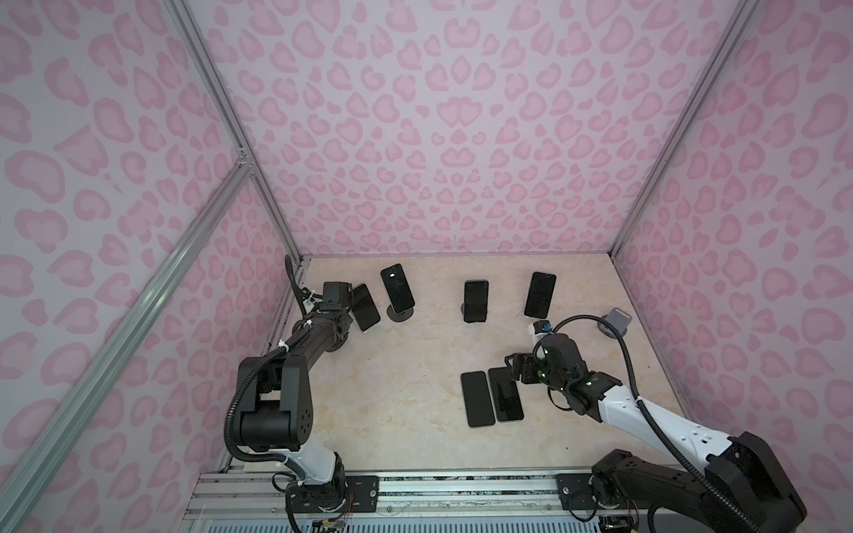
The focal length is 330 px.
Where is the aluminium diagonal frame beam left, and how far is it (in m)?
(240, 172), 0.881 m
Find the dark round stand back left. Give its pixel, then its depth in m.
(401, 317), 1.044 m
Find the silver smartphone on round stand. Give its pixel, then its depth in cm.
(394, 278), 97.4 cm
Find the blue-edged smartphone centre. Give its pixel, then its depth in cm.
(476, 292), 97.6 cm
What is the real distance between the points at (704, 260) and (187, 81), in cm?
132.2
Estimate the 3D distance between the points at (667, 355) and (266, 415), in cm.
109.2
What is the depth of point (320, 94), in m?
0.85
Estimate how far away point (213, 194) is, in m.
0.82
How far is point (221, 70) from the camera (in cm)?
79.2
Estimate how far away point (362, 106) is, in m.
0.87
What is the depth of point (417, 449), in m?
0.81
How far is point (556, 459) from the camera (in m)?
0.81
